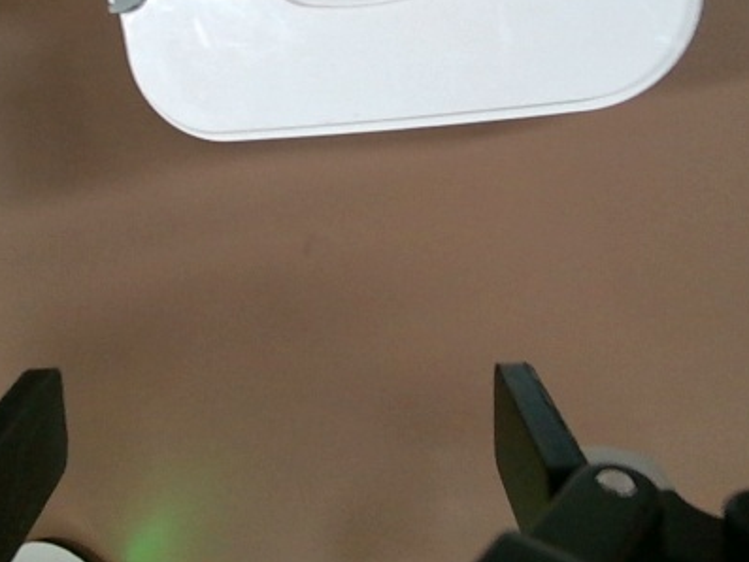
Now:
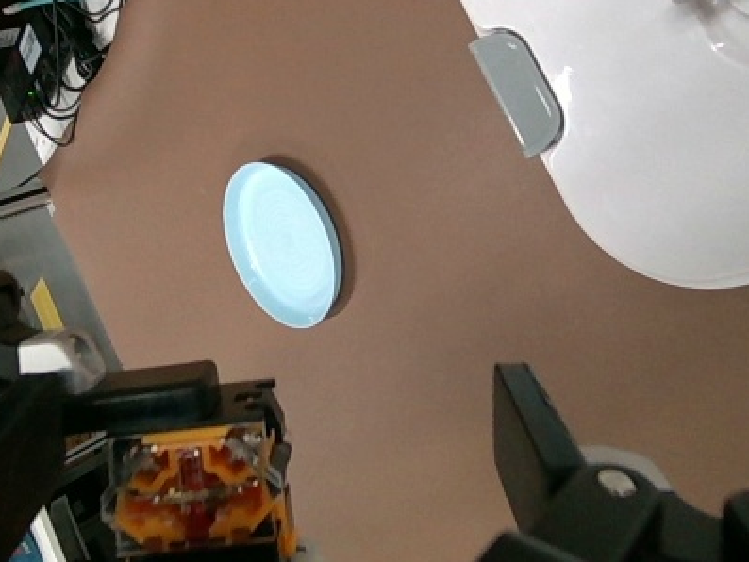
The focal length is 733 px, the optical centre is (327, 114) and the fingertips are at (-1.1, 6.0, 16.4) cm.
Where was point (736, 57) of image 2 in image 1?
out of view
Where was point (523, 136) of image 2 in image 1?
out of view
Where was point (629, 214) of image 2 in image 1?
[173, 75]
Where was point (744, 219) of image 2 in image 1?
[246, 96]
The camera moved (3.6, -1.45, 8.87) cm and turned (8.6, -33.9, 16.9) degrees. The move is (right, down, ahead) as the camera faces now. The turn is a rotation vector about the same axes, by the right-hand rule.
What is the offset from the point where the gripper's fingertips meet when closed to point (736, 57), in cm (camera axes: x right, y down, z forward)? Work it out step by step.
Same point in image 1: out of view, so can't triangulate
Depth by eye: about 28.7 cm
Right of the camera: about 16.2 cm
Down from the camera: about -2.2 cm
Offset = (right, down, depth) - fingertips = (16.2, -2.2, 28.7) - (-1.1, 6.0, 16.4) = (17.3, -8.2, 12.3) cm
Between the fingers? no
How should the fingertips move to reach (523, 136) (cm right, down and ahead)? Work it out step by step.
Same point in image 1: out of view, so can't triangulate
Depth by eye: about 36.0 cm
Right of the camera = (x - centre x) * depth / focal length = (523 - 327) * 36.0 / 733 = 9.6 cm
Down from the camera = (y - centre y) * depth / focal length = (136 - 114) * 36.0 / 733 = 1.1 cm
Offset = (right, down, depth) - fingertips = (9.6, 1.1, 36.0) - (-1.1, 6.0, 16.4) = (10.7, -4.9, 19.6) cm
Between the fingers? no
